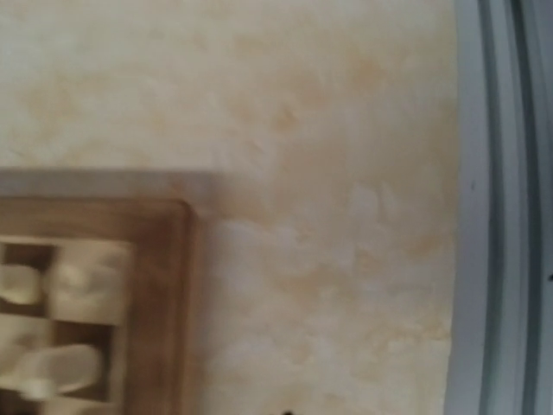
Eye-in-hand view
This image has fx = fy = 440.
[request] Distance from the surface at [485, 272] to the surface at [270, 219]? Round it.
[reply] Roughly 10 centimeters in a straight line.
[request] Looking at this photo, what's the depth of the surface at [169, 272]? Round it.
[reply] Its depth is about 17 centimeters.
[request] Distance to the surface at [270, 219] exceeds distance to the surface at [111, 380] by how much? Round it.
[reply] 4 centimeters behind.
